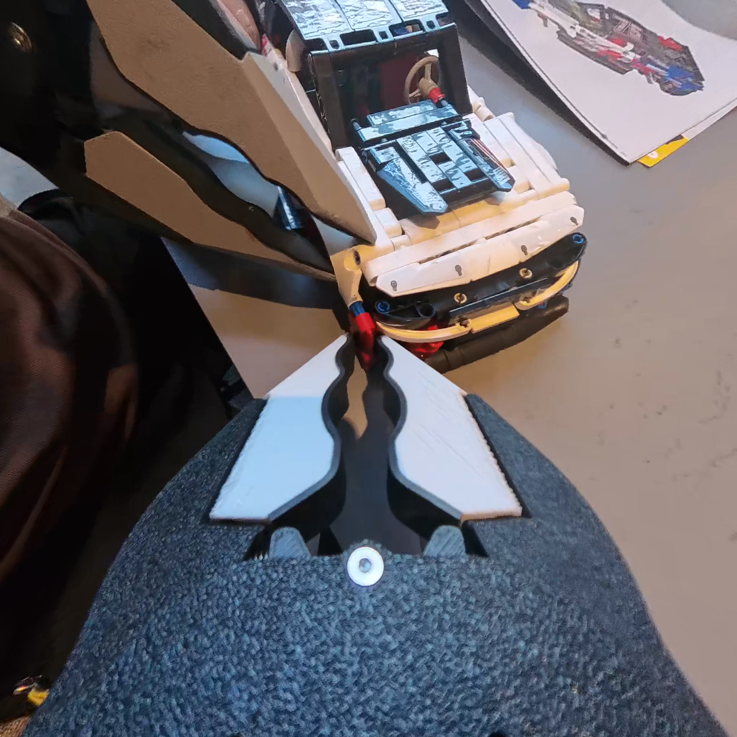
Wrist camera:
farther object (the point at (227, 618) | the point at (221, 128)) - The point at (221, 128).
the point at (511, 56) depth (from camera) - 25.6 centimeters.
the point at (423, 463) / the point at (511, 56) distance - 35.1 centimeters.
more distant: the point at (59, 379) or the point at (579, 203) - The point at (579, 203).
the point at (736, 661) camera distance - 12.2 centimeters.
